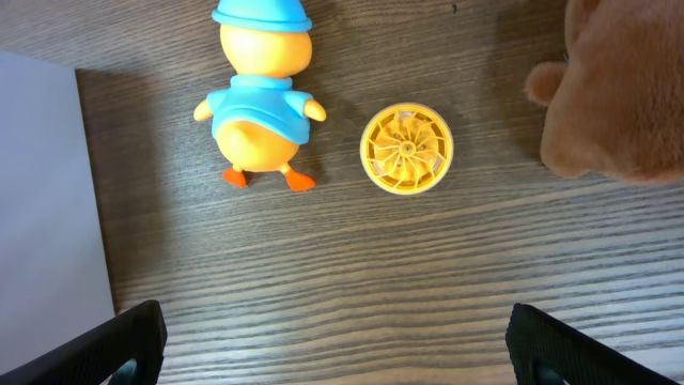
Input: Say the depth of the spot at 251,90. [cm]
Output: 19.3 cm
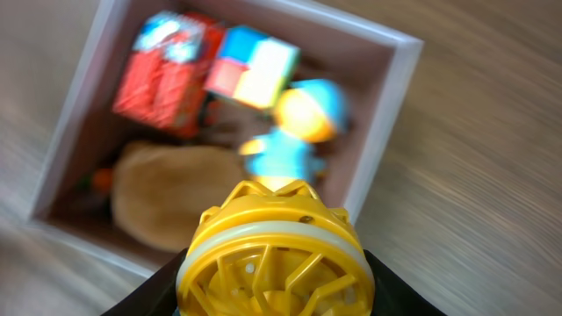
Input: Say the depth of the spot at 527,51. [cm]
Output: 25.3 cm
